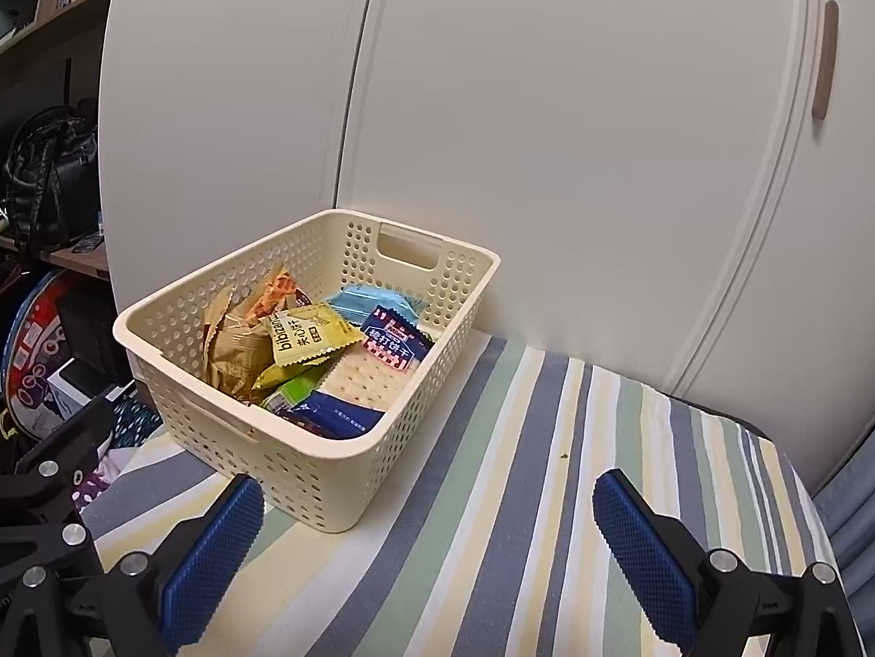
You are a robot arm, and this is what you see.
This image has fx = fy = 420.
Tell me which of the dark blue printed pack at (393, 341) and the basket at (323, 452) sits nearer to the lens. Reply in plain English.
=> Measured from the camera, the closer of the dark blue printed pack at (393, 341) and the basket at (323, 452) is the basket.
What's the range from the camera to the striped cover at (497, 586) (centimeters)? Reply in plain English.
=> In camera coordinates, the striped cover at (497, 586) has a depth of 22.9 centimeters.
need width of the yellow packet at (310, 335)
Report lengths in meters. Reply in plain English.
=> Edge to edge, the yellow packet at (310, 335) spans 0.051 meters.
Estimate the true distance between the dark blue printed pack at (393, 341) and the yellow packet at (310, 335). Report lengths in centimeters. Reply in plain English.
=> The distance of the dark blue printed pack at (393, 341) from the yellow packet at (310, 335) is about 5.6 centimeters.
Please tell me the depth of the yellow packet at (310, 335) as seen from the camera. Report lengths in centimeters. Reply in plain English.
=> The yellow packet at (310, 335) has a depth from the camera of 24.1 centimeters.
